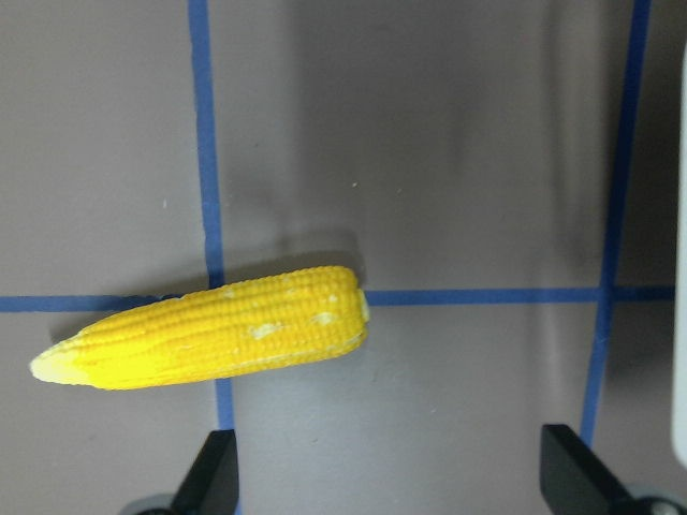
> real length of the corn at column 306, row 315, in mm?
187 mm or so.
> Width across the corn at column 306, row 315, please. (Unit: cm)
roughly 5 cm
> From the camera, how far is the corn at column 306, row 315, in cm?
Close to 26 cm.
